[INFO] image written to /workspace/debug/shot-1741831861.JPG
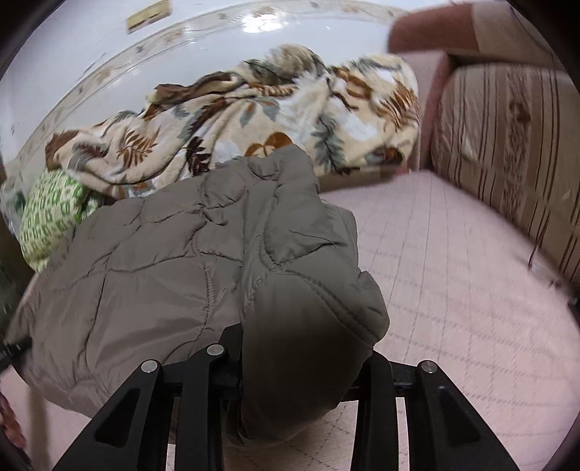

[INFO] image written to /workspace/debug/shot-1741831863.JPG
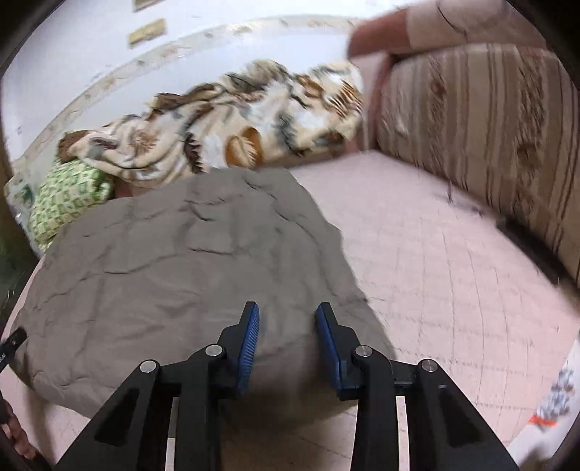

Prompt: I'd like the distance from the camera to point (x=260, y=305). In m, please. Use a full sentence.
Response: The image puts point (x=260, y=305) at a depth of 0.138 metres.

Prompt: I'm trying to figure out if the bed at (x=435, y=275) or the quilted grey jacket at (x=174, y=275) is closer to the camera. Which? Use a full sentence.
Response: Weighing the bed at (x=435, y=275) against the quilted grey jacket at (x=174, y=275) for camera distance, the nearer is the quilted grey jacket.

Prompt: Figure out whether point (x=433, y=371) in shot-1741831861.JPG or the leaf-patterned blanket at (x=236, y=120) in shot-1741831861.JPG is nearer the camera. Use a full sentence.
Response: Of the leaf-patterned blanket at (x=236, y=120) in shot-1741831861.JPG and point (x=433, y=371) in shot-1741831861.JPG, the lower depth value goes to point (x=433, y=371) in shot-1741831861.JPG.

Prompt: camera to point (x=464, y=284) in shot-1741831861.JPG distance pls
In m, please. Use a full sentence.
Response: Relative to the camera, point (x=464, y=284) in shot-1741831861.JPG sits at a depth of 0.207 metres.

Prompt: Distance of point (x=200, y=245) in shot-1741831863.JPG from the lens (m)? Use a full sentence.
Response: The depth at point (x=200, y=245) in shot-1741831863.JPG is 0.178 metres.

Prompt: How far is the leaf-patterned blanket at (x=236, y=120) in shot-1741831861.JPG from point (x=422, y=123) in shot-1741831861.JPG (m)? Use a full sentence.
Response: The distance separating the leaf-patterned blanket at (x=236, y=120) in shot-1741831861.JPG and point (x=422, y=123) in shot-1741831861.JPG is roughly 0.440 metres.

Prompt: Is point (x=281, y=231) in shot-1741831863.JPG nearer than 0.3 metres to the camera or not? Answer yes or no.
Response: yes

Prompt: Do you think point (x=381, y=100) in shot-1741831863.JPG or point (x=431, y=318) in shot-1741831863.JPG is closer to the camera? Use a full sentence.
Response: Comparing point (x=381, y=100) in shot-1741831863.JPG and point (x=431, y=318) in shot-1741831863.JPG, the smaller distance from the camera belongs to point (x=431, y=318) in shot-1741831863.JPG.

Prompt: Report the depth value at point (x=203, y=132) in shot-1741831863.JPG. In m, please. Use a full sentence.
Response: Along the camera's viewing axis, point (x=203, y=132) in shot-1741831863.JPG is 0.522 metres out.

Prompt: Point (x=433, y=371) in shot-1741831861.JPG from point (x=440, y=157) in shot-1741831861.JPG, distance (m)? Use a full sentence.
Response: Going straight from point (x=433, y=371) in shot-1741831861.JPG to point (x=440, y=157) in shot-1741831861.JPG covers 0.545 metres.

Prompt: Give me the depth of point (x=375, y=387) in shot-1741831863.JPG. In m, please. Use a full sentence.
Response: From where the picture was taken, point (x=375, y=387) in shot-1741831863.JPG is about 0.057 metres away.

